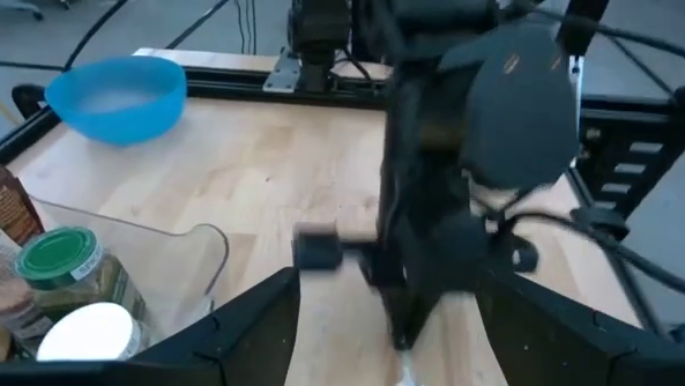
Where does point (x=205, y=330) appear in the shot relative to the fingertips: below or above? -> Point (x=205, y=330) appears below the fingertips in the shot.
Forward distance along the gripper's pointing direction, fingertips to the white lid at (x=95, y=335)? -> Roughly 0.064 m.
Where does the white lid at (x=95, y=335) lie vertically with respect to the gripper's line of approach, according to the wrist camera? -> About 0.072 m down.
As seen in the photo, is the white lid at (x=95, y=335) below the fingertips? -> Yes.
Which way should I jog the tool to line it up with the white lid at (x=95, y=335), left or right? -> Confirmed: left.
